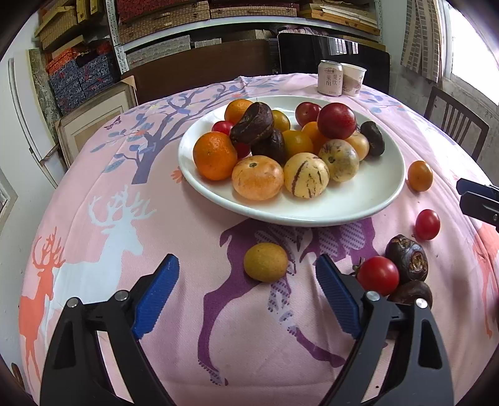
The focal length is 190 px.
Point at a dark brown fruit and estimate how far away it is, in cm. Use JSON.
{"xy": [255, 126], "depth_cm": 14.9}
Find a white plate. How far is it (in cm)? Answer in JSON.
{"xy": [356, 199], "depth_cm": 15.7}
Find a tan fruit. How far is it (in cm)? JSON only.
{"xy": [305, 172], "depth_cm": 14.4}
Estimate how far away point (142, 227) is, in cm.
16.4
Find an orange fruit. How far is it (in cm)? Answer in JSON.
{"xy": [214, 152], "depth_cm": 15.5}
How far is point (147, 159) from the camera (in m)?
0.247
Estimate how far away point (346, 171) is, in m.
0.149
